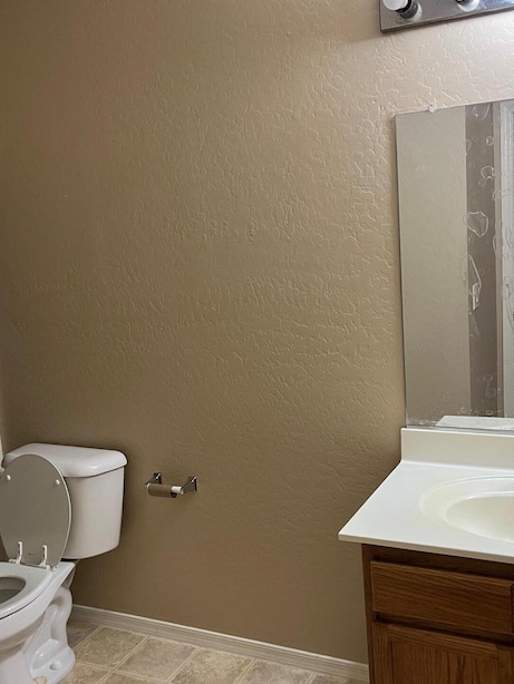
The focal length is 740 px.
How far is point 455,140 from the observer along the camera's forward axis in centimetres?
203

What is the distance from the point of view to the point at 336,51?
215 cm

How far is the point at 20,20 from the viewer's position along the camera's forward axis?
2647 millimetres

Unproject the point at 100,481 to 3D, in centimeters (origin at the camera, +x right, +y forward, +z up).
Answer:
(-56, 264, -50)

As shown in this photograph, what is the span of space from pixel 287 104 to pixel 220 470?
4.03 ft

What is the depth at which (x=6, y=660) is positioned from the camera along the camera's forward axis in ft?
7.82

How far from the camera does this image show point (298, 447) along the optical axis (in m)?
2.41

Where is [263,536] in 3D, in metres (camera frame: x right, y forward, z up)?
(0.02, 2.52, -0.67)

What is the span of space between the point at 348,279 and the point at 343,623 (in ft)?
3.72

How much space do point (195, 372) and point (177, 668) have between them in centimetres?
104

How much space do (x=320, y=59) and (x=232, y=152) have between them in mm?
392

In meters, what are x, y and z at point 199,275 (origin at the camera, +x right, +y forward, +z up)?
(-0.19, 2.48, 0.22)

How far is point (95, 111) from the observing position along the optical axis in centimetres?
258

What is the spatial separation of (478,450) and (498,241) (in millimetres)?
591

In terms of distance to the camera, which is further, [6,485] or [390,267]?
[6,485]

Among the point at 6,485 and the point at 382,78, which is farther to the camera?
the point at 6,485

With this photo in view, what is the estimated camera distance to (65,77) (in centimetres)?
261

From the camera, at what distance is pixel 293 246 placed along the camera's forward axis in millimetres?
2302

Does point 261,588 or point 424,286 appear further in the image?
point 261,588

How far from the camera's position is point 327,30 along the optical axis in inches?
84.9

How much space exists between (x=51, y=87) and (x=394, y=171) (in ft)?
4.25
